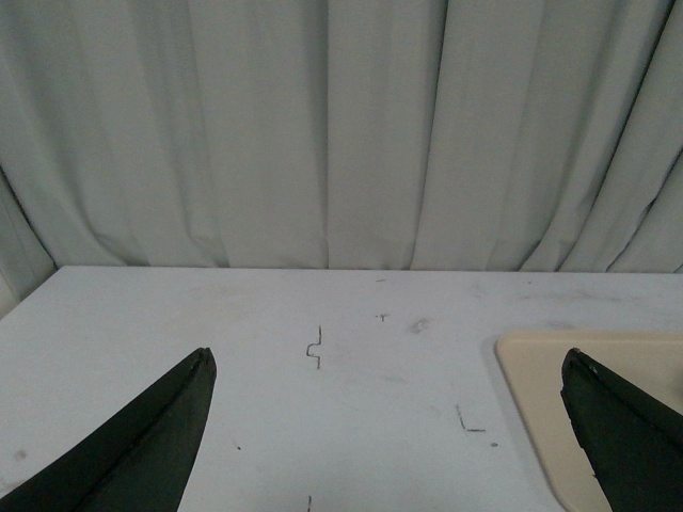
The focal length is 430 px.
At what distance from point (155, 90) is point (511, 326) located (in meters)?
0.49

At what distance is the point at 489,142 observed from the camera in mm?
493

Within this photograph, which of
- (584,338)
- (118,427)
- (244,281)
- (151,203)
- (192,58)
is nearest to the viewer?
(118,427)

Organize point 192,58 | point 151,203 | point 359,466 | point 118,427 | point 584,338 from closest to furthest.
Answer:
point 118,427
point 359,466
point 192,58
point 584,338
point 151,203

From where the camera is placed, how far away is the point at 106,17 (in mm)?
422

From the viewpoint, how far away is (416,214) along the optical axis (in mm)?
555

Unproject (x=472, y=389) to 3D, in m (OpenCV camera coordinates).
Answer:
(0.133, 0.129, 0.430)

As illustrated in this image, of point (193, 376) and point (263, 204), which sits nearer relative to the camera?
point (193, 376)

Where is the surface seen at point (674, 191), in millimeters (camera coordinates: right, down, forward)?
(415, -88, 524)

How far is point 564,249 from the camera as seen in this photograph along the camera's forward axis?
599 millimetres

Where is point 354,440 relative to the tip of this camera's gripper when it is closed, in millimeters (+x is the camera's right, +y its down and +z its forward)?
(3, 137, 277)

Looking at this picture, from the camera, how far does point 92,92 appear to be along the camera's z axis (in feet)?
1.54

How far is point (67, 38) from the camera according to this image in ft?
1.45

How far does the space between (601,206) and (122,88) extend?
23.18 inches

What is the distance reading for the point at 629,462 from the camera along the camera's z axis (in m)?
0.08

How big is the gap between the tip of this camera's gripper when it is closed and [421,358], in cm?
38.4

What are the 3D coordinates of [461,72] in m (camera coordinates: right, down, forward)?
(0.127, -0.201, 0.448)

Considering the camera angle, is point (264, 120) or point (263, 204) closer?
point (264, 120)

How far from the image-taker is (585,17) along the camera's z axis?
432mm

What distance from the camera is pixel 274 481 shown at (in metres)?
0.34

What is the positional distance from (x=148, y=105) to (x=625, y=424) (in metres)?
0.52

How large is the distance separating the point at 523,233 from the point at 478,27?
0.28m

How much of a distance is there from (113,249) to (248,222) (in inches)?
8.47

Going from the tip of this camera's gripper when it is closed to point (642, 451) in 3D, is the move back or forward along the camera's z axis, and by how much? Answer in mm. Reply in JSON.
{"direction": "back", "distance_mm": 25}

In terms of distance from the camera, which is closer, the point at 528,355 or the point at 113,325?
the point at 528,355

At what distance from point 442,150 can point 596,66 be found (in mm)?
182

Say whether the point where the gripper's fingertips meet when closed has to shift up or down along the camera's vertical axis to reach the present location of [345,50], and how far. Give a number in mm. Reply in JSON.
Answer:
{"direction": "up", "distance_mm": 240}
